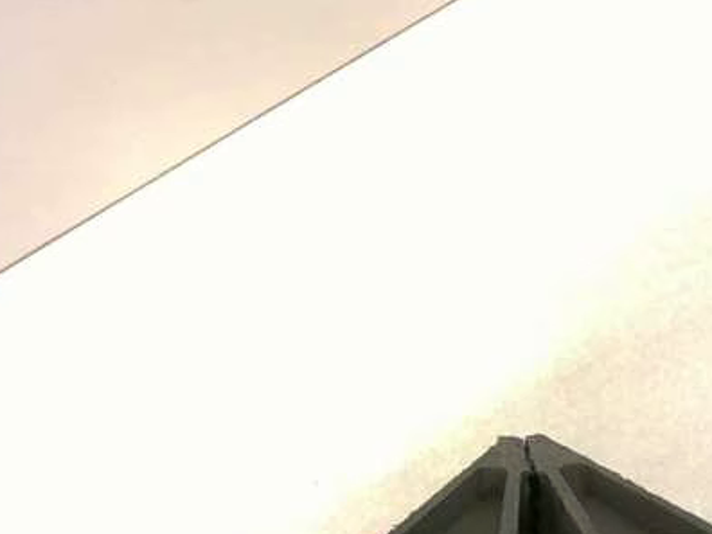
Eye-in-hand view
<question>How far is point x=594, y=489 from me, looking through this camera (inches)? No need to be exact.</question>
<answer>Roughly 4 inches.</answer>
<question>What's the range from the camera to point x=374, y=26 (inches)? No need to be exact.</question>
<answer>Estimated at 14 inches.</answer>
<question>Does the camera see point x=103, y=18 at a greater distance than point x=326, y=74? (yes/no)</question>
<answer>no</answer>
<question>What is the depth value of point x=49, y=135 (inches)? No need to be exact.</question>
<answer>Point x=49, y=135 sits about 13 inches away.</answer>
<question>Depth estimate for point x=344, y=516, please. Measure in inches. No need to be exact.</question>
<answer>Close to 12 inches.</answer>
